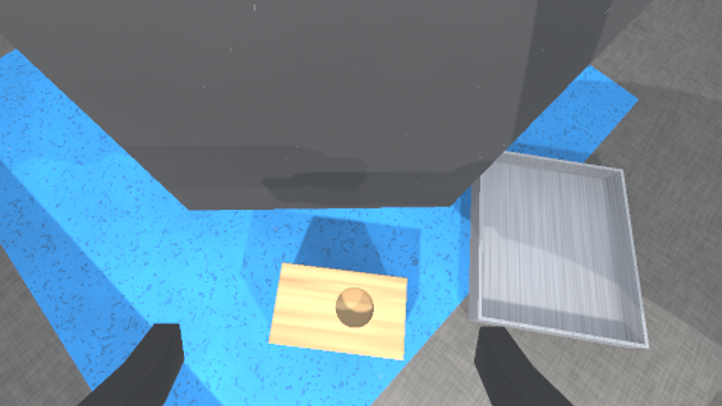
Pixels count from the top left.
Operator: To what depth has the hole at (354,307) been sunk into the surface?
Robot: 10 mm
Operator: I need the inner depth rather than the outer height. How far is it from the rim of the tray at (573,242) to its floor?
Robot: 16 mm
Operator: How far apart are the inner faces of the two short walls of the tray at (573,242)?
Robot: 114 mm
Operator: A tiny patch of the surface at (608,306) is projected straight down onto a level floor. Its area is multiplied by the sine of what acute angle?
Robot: 90°
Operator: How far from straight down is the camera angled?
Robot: 19°
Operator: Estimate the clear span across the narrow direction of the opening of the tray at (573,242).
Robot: 99 mm
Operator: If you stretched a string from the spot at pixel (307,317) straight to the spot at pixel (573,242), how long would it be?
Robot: 196 mm
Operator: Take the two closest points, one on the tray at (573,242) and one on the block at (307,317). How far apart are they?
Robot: 50 mm
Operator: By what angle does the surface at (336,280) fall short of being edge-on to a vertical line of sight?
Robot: 89°
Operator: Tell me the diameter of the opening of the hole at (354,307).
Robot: 21 mm
